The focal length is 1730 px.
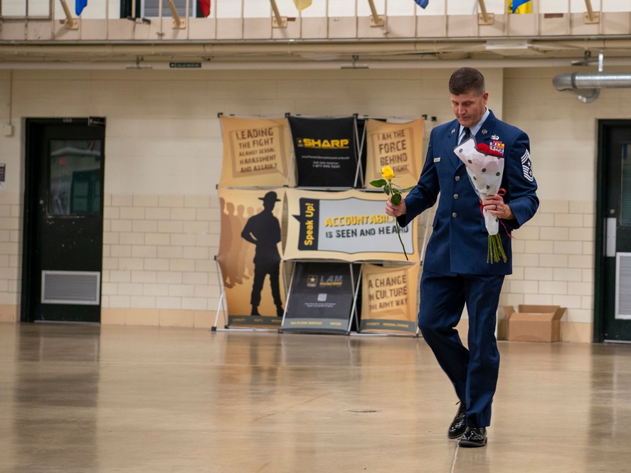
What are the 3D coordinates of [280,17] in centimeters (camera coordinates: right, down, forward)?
(-33, -210, 1658)

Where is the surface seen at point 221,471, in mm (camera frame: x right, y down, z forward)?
(-365, 913, 6734)

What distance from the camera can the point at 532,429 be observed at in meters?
8.62

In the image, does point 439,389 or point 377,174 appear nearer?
point 439,389

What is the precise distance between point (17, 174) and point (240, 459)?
13.4 metres

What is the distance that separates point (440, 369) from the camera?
1330 cm

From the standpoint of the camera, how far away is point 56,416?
29.5 feet

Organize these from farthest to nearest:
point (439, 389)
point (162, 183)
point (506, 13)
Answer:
point (162, 183), point (506, 13), point (439, 389)

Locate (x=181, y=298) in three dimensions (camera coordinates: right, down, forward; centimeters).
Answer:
(-152, 70, 1954)

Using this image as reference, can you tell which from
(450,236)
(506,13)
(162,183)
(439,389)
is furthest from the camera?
(162,183)

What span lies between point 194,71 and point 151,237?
1.94 meters

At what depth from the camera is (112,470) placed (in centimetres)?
678

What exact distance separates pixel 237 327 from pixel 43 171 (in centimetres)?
339

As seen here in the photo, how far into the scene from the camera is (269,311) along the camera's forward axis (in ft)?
61.6

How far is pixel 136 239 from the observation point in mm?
19711

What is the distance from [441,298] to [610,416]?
2.03m

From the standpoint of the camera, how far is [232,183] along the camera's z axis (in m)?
18.9

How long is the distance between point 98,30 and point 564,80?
184 inches

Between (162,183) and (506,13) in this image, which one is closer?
(506,13)

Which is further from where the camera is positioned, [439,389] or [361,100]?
[361,100]

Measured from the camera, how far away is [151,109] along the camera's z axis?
1960cm

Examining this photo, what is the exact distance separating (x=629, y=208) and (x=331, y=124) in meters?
3.28

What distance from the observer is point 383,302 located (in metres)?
18.4
